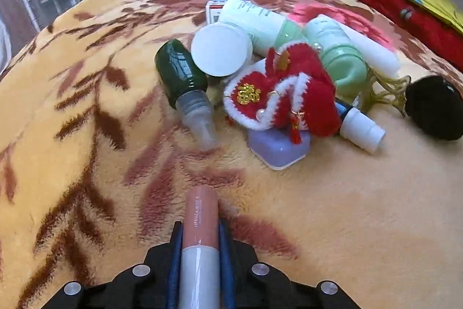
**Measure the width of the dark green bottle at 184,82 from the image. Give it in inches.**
1.1 inches.

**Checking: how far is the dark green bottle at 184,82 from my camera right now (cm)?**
13.8 centimetres.

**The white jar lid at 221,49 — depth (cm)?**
12.3 centimetres.

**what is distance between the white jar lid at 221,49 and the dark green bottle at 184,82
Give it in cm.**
3.2 centimetres.

